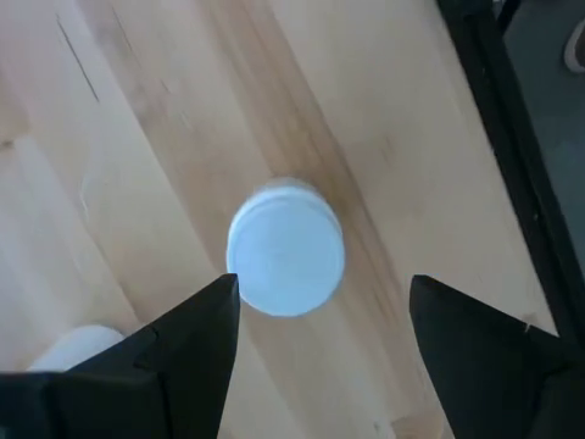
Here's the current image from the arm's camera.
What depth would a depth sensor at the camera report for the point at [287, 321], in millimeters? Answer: 195 millimeters
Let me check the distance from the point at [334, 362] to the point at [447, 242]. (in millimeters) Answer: 82 millimeters
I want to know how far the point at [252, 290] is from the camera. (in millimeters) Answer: 118 millimeters
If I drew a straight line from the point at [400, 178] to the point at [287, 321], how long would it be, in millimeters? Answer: 88 millimeters
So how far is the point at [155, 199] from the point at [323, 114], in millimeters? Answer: 86 millimeters
